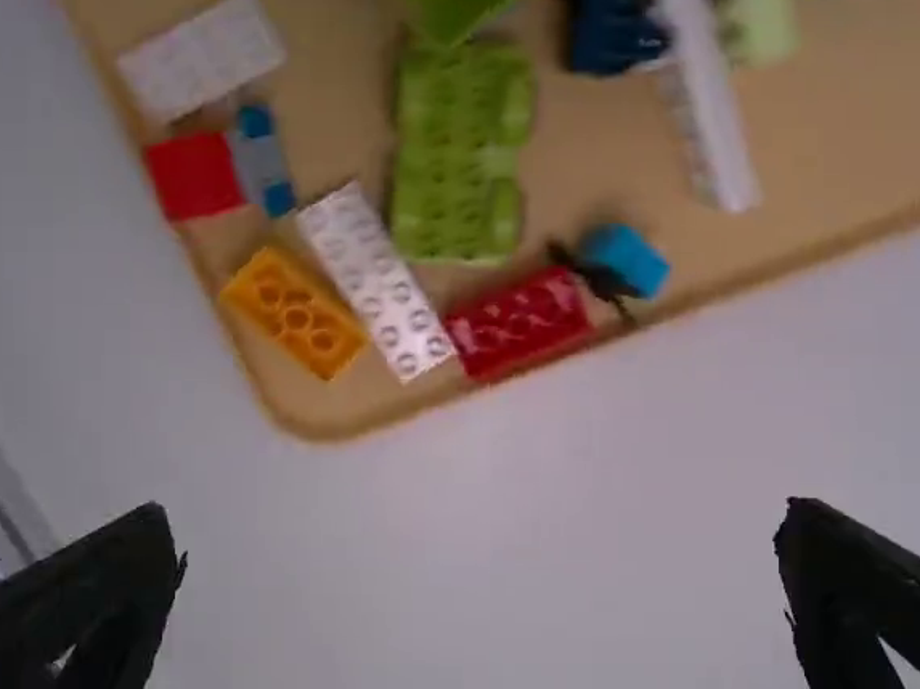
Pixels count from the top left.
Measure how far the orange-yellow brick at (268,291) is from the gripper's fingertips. approx 8.5 inches
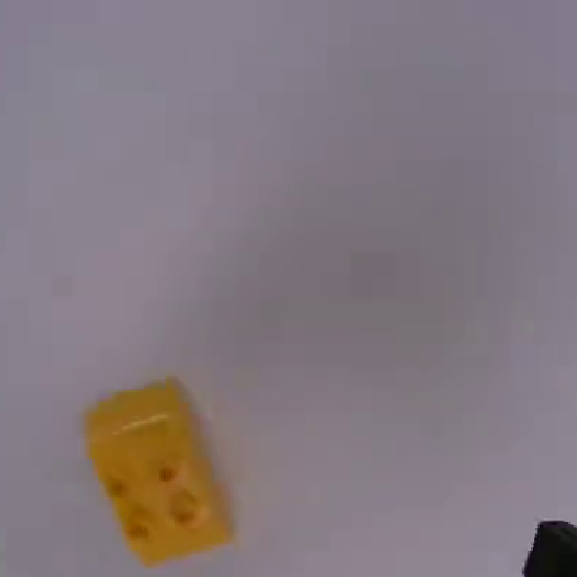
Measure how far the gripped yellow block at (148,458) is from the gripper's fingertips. approx 3.3 inches
